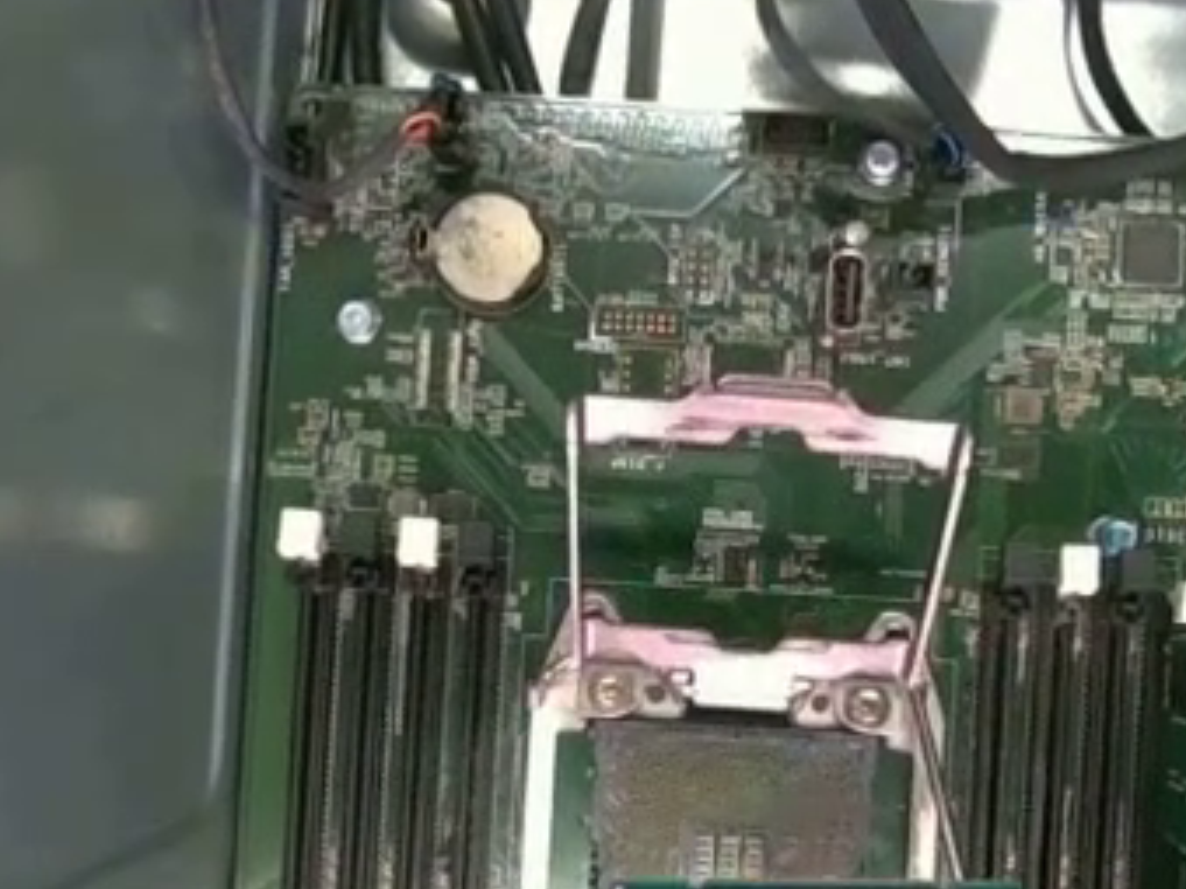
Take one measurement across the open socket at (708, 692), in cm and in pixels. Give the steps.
True size ~ 7.5 cm
Endpoints: (535, 687), (941, 701)
Size in pixels = sqrt((941 - 535)**2 + (701 - 687)**2) = 406 px
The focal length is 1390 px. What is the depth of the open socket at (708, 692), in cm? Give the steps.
Distance = focal length * true size / size in pixels = 1390 * 7.5 / 406 = 25.7 cm
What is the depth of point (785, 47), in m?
0.274
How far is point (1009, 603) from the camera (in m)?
0.253
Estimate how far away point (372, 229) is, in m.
0.258
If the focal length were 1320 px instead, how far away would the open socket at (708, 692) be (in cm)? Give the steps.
Distance = focal length * true size / size in pixels = 1320 * 7.5 / 406 = 24.4 cm
